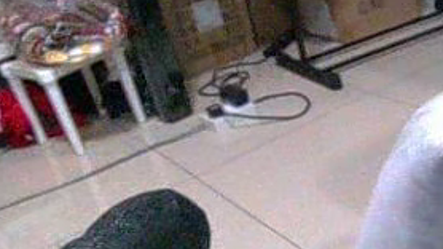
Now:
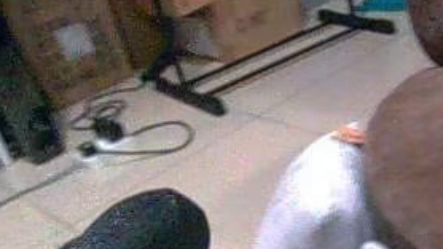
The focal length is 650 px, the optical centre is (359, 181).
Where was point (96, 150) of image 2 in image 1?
[222, 113]
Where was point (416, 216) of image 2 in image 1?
out of view
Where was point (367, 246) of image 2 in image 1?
out of view
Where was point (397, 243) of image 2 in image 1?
out of view
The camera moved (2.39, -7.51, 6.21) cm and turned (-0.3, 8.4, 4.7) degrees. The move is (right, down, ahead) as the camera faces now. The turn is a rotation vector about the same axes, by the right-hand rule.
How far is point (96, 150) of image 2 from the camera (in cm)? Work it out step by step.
In image 1: (222, 113)
Lens distortion: small
With the camera's turn undone = (222, 113) rotated by (0.3, -8.4, -4.7) degrees = (113, 122)
Parallax in y = 122 − 150 = -28 px
Pixels from centre = 122 − 181 = -59 px
Depth = (focal length × move down − pixels from centre × move ahead) ÷ parallax = (650 × (-7.51) − (-59) × 6.21) ÷ (-28) = (-4881.5 − (-366.39)) ÷ (-28) = -4515.11 ÷ (-28) = 161.3 cm
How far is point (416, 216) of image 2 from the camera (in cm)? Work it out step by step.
In image 1: out of view, so can't triangulate
Depth ≈ 60.3 cm
